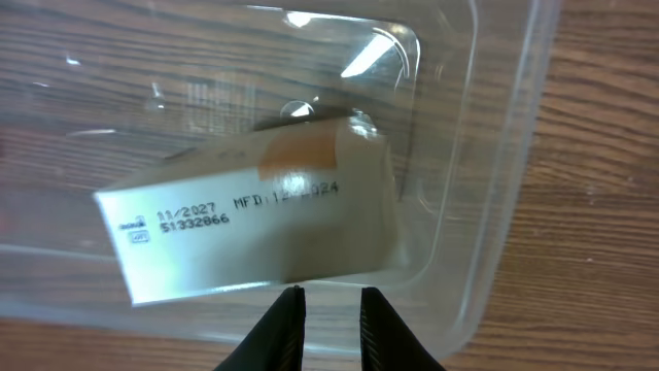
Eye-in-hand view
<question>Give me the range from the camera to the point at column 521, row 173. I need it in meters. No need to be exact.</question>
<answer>approximately 0.19 m</answer>
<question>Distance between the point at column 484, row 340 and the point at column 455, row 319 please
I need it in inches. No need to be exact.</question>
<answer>approximately 1 in</answer>
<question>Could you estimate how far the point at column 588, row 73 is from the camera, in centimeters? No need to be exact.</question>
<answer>approximately 17 cm</answer>
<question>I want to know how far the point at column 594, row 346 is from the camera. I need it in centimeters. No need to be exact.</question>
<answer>approximately 22 cm</answer>
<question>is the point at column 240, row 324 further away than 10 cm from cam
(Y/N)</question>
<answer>Y</answer>
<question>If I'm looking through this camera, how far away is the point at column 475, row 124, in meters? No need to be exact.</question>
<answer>approximately 0.19 m</answer>
